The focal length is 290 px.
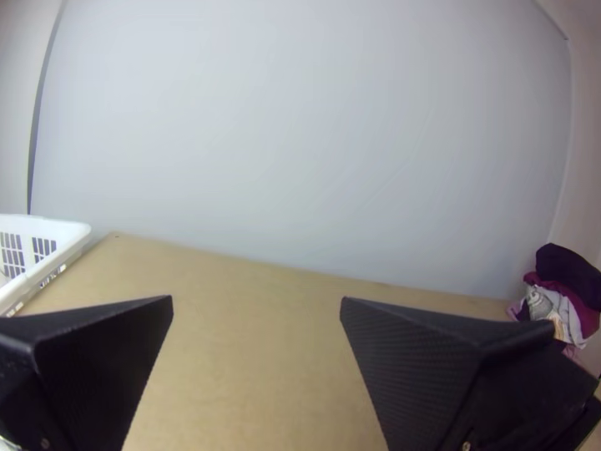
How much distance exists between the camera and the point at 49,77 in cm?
47.9

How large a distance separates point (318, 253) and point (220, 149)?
343 millimetres

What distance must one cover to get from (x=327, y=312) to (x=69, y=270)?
1.377ft

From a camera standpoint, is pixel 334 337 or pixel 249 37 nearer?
pixel 334 337

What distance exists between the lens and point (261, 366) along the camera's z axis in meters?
0.298

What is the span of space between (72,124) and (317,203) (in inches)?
26.25

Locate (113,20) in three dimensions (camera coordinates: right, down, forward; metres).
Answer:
(-0.449, -0.538, 0.478)

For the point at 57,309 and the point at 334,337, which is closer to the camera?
the point at 57,309

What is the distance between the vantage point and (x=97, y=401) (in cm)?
4.7

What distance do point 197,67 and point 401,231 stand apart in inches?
25.61

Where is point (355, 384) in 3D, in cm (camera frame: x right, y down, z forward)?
(7.2, 18.8, 30.5)

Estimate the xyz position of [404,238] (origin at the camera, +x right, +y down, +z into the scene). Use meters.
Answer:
(0.284, 0.034, 0.749)

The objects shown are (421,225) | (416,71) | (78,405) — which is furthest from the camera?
(421,225)

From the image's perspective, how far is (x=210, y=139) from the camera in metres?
0.609

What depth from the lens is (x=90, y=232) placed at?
1.333 feet

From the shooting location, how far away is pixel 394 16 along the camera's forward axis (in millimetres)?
583

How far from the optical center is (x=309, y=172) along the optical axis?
0.662 m

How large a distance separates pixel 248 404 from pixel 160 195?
537 mm

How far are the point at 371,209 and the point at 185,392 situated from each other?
597mm

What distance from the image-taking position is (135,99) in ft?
1.812

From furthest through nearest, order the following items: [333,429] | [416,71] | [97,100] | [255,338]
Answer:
[416,71]
[97,100]
[255,338]
[333,429]

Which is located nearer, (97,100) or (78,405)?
(78,405)

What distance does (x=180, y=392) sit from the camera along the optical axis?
0.224 meters
